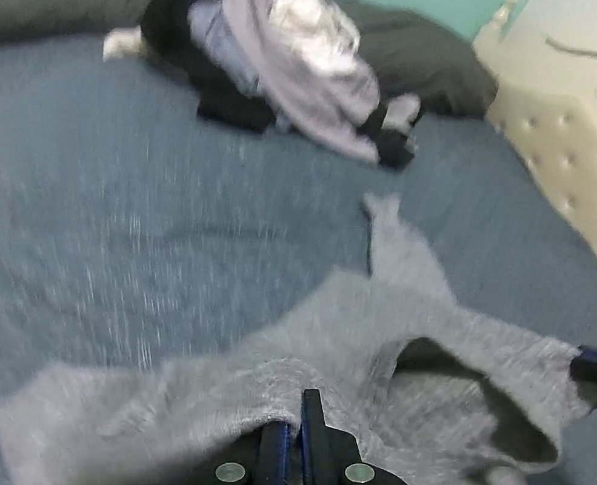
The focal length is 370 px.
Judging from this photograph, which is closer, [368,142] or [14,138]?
[14,138]

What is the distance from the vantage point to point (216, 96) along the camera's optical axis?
561mm

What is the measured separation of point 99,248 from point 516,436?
1.231 feet

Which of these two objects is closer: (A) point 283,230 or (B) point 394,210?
(A) point 283,230

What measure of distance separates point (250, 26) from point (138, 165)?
1.120 feet

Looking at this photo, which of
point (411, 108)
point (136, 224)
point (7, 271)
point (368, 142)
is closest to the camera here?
point (7, 271)

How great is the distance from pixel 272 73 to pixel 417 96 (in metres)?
0.578

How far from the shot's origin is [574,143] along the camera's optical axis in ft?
2.854

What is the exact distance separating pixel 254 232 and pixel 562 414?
1.150 feet

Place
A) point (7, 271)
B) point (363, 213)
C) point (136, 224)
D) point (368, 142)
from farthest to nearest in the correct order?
point (368, 142) > point (363, 213) > point (136, 224) > point (7, 271)

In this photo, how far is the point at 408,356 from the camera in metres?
0.191

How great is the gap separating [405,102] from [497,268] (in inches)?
17.00

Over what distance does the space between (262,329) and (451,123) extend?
1.081 metres

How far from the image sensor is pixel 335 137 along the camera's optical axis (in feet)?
2.048

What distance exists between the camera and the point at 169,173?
42.8 cm

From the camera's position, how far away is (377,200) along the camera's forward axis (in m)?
0.550

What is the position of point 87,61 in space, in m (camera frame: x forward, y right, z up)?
(0.563, -0.388, 0.358)

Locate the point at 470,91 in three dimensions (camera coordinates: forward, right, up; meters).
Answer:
(1.008, 0.527, 0.488)

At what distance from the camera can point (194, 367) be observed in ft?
0.859

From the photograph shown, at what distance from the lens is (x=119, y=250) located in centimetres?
32.5

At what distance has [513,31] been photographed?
3.283 ft

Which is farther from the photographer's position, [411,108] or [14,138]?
[411,108]

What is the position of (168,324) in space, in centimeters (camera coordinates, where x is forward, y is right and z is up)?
(29.6, -11.0, -6.7)
